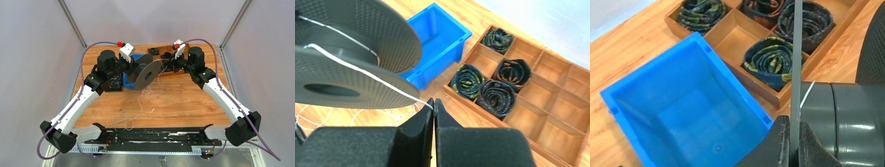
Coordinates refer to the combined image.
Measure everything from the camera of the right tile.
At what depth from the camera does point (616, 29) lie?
0.622 meters

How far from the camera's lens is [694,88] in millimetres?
526

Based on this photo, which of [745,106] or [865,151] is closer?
[865,151]

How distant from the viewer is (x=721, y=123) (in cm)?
49.5

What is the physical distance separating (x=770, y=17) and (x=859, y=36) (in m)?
0.178

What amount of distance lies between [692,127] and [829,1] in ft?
1.161

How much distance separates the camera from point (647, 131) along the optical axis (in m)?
0.453

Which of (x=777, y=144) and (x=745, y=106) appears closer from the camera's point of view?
(x=777, y=144)

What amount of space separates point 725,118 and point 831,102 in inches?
13.36

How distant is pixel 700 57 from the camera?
0.473 meters

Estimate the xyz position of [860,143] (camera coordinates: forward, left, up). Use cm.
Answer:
(15.6, -6.9, -3.4)

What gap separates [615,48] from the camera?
0.603 metres

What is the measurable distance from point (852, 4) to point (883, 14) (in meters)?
0.392

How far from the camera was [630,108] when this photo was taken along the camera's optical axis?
46.3 centimetres

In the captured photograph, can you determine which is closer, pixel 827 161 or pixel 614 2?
pixel 827 161

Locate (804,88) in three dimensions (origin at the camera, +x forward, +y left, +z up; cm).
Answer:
(17.9, -4.2, -0.3)

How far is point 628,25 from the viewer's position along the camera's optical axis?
24.52 inches
